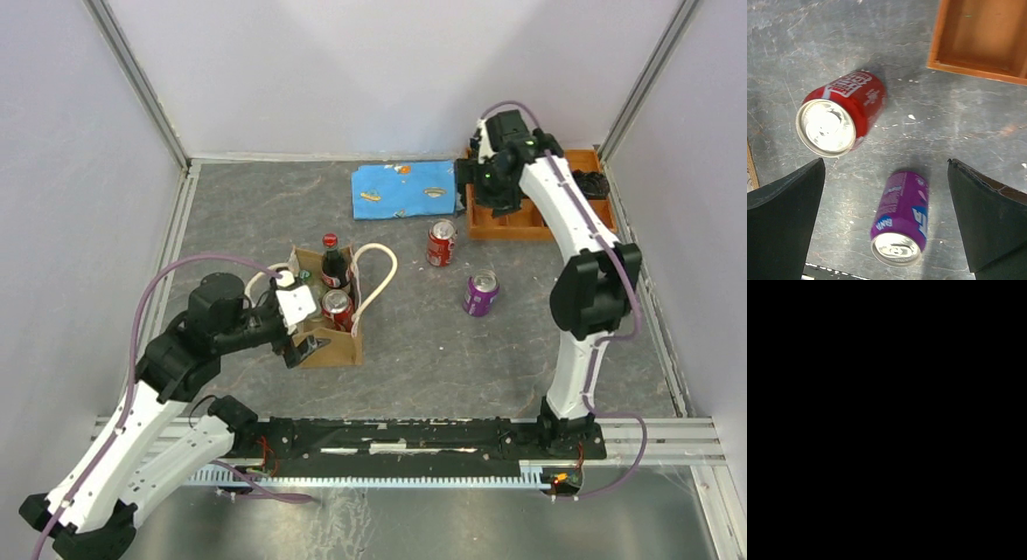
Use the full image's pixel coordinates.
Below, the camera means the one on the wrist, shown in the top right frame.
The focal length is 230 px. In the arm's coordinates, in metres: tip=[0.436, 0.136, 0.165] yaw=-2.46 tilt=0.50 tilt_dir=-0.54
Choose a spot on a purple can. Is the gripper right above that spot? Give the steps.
Purple can: pixel (900, 224)
Going straight down, the gripper lands at: (908, 104)
Gap right in the picture ~ 0.006 m (as if seen from straight overhead; perspective puts the point's pixel left of the landing spot)
Gap up in the picture ~ -0.102 m
Picture right, in the arm's axes = (cos(yaw), sin(yaw)) = (cos(-2.46), sin(-2.46)) = (-0.777, -0.630)
Picture up, in the arm's axes = (-sin(yaw), cos(yaw)) = (0.630, -0.777)
Move = gap right * picture right + gap up * picture up = 0.006 * (-0.777, -0.630) + (-0.102) * (0.630, -0.777) = (-0.069, 0.075) m
New position = tip + move = (0.436, 0.136) + (-0.069, 0.075) = (0.367, 0.211) m
Distance to move = sqrt((-0.069)**2 + 0.075**2) = 0.102 m
Lined up (within 0.02 m)? 0.102 >= 0.02, so no
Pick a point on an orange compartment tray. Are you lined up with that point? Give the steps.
Orange compartment tray: pixel (1005, 41)
Going straight down, the gripper lands at: (908, 104)
Gap right in the picture ~ 0.099 m
Gap up in the picture ~ 0.076 m
Picture right, in the arm's axes = (cos(yaw), sin(yaw)) = (cos(-2.46), sin(-2.46)) = (-0.777, -0.630)
Picture up, in the arm's axes = (-sin(yaw), cos(yaw)) = (0.630, -0.777)
Move = gap right * picture right + gap up * picture up = 0.099 * (-0.777, -0.630) + 0.076 * (0.630, -0.777) = (-0.029, -0.121) m
New position = tip + move = (0.436, 0.136) + (-0.029, -0.121) = (0.407, 0.015) m
Distance to move = sqrt((-0.029)**2 + (-0.121)**2) = 0.124 m
Lined up (within 0.02 m)? 0.124 >= 0.02, so no
